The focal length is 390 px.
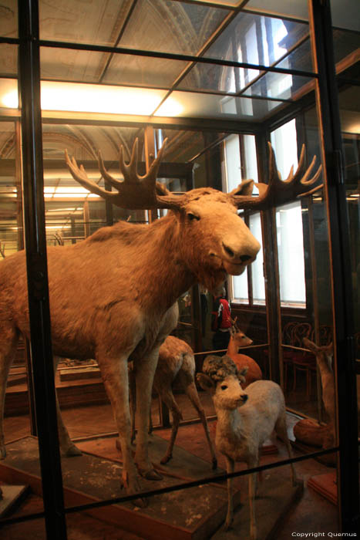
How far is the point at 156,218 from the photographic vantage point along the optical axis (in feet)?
5.77

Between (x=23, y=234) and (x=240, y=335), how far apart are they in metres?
1.07

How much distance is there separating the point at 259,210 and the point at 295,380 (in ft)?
2.84

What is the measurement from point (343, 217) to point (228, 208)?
661 mm

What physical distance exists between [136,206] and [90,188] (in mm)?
205

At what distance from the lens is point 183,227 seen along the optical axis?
1.69 m

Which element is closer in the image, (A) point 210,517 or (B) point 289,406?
(A) point 210,517

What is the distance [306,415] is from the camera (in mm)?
1969

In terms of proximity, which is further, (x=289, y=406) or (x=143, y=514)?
(x=289, y=406)

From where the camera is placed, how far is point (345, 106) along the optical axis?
7.09 feet

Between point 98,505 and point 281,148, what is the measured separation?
1715 millimetres

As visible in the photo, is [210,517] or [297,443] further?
[297,443]

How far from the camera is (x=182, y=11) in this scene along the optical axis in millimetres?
1748

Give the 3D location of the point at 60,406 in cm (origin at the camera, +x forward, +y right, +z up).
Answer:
(161, -49, -56)

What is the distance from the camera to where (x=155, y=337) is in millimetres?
1799

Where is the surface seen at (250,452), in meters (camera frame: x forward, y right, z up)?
(1.76, 0.32, -0.82)

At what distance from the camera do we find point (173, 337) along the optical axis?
1.98 meters

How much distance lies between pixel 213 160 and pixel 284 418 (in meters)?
1.32

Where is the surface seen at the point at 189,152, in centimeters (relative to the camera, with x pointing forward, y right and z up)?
(181, 4, 55)

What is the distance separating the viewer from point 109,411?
1.70 metres

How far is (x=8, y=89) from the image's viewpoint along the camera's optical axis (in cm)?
153
